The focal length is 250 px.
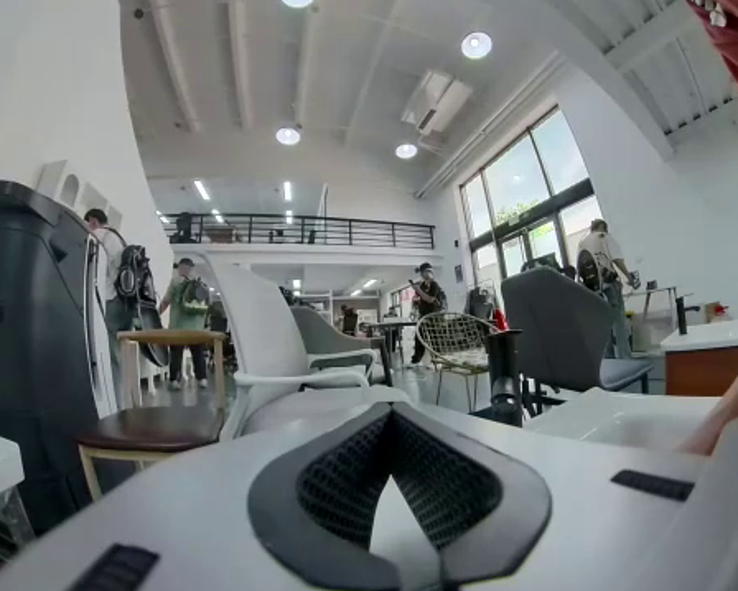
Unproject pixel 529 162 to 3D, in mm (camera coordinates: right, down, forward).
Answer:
(3374, -2814, 4216)

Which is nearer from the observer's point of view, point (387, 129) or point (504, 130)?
point (504, 130)

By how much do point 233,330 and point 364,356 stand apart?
56.4 centimetres

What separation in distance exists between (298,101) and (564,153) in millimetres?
5656

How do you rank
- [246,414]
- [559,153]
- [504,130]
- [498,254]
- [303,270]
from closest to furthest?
1. [246,414]
2. [559,153]
3. [504,130]
4. [498,254]
5. [303,270]

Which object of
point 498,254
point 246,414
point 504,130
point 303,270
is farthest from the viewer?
point 303,270

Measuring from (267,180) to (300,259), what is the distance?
2.25 m

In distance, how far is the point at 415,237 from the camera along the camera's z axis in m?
7.09

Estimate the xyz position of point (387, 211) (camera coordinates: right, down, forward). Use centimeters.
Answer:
(52.6, -240.4, 681.9)

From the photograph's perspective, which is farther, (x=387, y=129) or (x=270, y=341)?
(x=387, y=129)

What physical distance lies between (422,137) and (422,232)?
2.72 meters

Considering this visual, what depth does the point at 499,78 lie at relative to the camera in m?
3.65

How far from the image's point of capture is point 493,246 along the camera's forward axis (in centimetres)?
545.6

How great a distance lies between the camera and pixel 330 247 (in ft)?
20.69

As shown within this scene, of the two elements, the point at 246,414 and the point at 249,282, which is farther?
the point at 249,282

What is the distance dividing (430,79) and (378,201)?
3.43 meters

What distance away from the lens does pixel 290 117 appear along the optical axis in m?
5.31

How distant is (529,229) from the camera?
14.879 feet

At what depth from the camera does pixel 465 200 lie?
20.620ft

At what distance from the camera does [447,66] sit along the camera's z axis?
146.12 inches

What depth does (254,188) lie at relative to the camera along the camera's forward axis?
593.8 centimetres

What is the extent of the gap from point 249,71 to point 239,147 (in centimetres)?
192.6

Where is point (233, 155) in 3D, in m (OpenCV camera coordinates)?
(-3.509, -3.510, 5.387)
